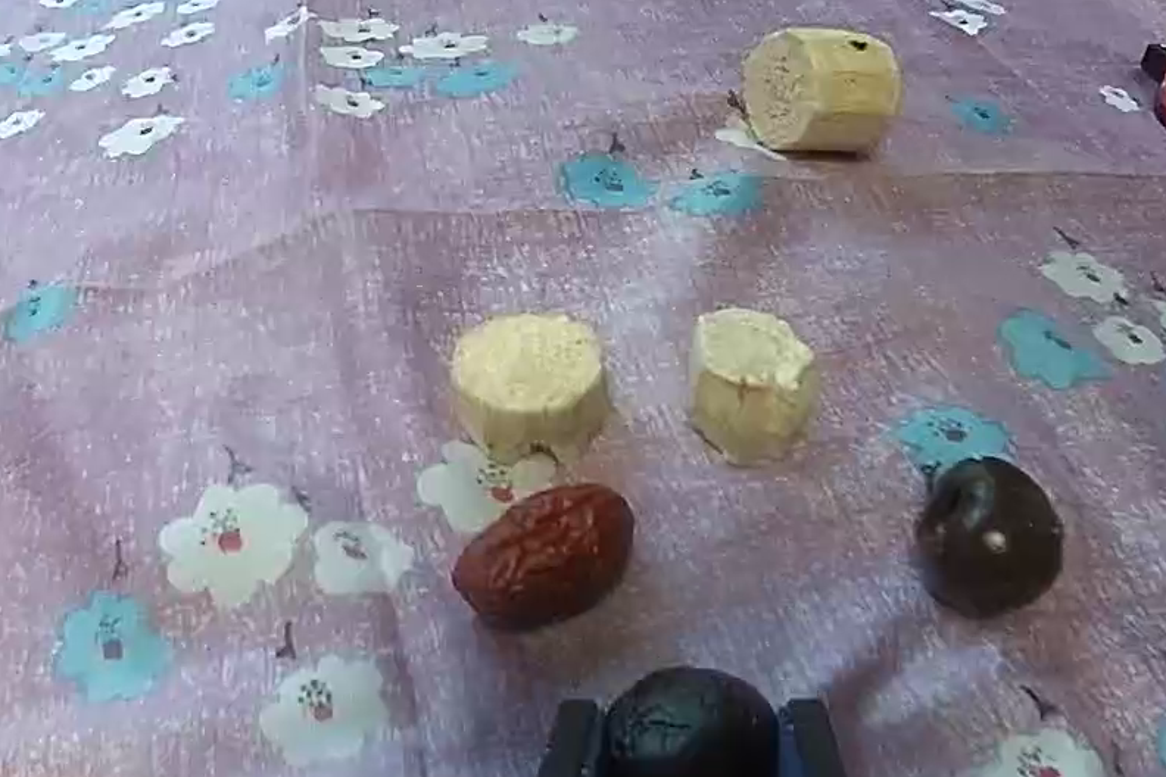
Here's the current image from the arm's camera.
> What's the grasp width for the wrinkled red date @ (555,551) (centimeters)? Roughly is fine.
2 cm.
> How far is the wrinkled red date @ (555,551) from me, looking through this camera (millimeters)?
138 mm.
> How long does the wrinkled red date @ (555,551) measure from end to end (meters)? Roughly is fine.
0.03 m.
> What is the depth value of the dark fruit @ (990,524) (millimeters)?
144 mm.
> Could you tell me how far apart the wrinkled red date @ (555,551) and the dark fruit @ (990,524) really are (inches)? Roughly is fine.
3 in.
